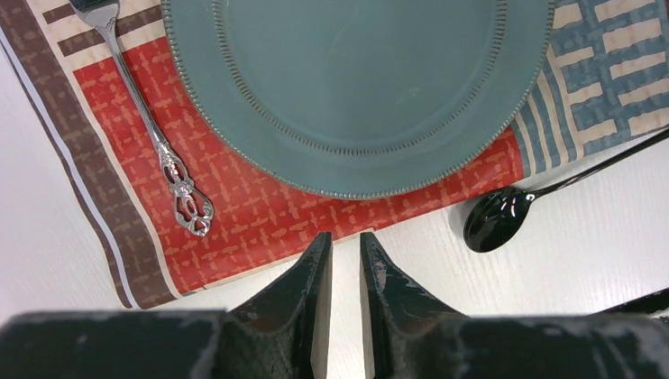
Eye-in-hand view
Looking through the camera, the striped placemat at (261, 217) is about 26 centimetres away.
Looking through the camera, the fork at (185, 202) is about 26 centimetres away.
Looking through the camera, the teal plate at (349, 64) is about 24 centimetres away.
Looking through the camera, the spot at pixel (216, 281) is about 27 centimetres away.
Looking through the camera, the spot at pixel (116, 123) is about 25 centimetres away.
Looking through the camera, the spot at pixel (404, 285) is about 9 centimetres away.
